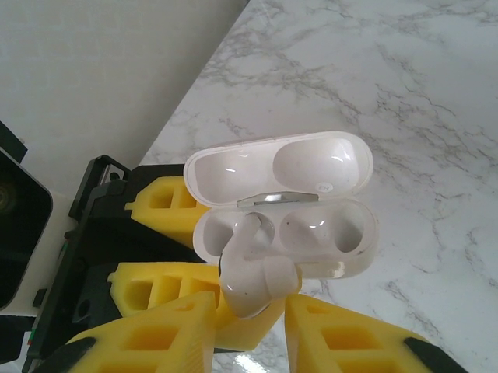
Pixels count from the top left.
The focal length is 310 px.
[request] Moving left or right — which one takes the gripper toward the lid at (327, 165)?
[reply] right
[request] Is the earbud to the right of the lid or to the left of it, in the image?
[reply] left
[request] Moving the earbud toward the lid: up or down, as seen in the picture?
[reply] up
